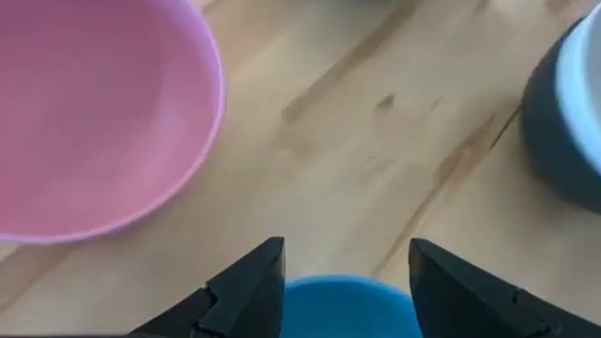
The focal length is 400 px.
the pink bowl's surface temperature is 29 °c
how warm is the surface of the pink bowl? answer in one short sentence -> the pink bowl's surface is at 29 °c.
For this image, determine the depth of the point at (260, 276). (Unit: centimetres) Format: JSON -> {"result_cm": 7.9}
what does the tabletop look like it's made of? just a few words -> light-coloured wood
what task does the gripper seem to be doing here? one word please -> grasping
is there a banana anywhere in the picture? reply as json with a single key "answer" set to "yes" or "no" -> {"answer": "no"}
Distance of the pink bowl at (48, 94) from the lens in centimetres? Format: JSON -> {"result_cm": 24.5}
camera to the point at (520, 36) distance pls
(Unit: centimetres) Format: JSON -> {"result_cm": 35.1}
